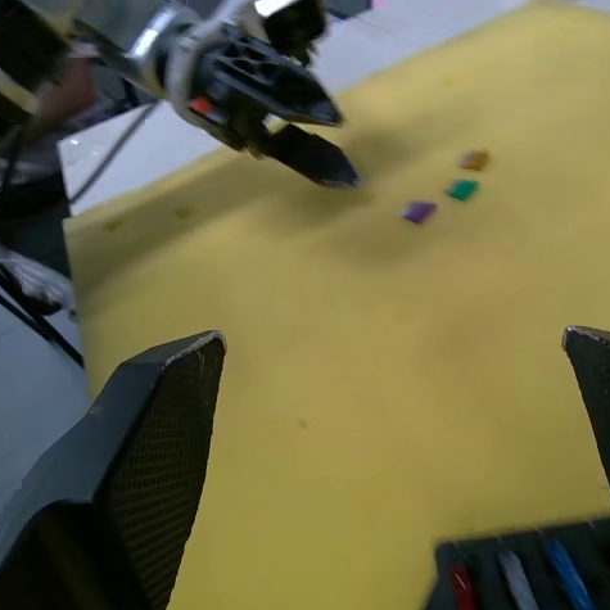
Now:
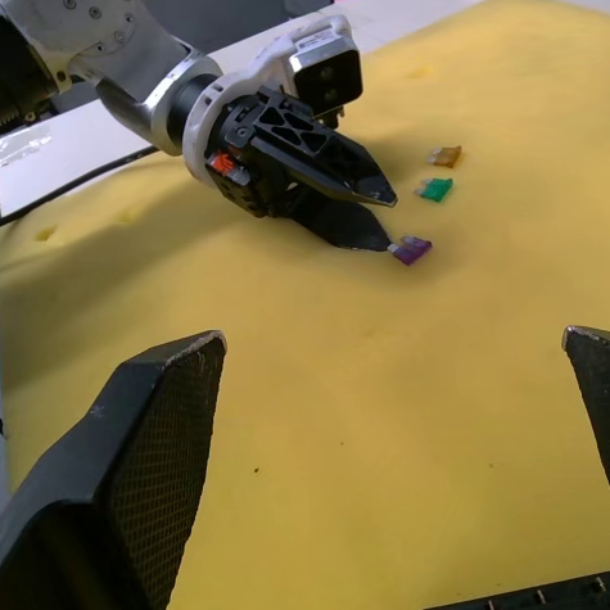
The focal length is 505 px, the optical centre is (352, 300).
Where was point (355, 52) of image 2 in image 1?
moved
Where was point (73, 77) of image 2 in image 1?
moved
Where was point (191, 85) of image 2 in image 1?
moved
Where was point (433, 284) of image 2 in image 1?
[457, 275]
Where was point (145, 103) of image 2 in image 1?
moved
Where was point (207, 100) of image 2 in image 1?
moved
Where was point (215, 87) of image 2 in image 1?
moved
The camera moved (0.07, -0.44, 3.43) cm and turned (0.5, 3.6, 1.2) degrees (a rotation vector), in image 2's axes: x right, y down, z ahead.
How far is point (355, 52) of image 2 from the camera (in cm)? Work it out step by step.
In image 1: it moved, so can't triangulate
Depth by eye: about 26.2 cm
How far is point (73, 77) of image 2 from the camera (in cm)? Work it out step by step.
In image 1: it moved, so can't triangulate
Depth by eye: about 27.4 cm
